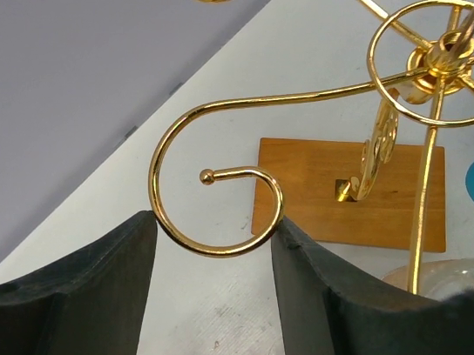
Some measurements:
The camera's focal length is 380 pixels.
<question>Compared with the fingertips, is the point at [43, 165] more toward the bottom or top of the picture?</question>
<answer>The point at [43, 165] is nearer the top of the picture than the fingertips.</answer>
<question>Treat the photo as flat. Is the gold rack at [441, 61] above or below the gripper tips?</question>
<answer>In the photo, the gold rack at [441, 61] is above the gripper tips.</answer>
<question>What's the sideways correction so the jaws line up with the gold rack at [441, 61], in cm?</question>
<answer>8.9 cm right.</answer>
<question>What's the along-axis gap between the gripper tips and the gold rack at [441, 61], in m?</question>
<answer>Around 0.047 m to go.</answer>
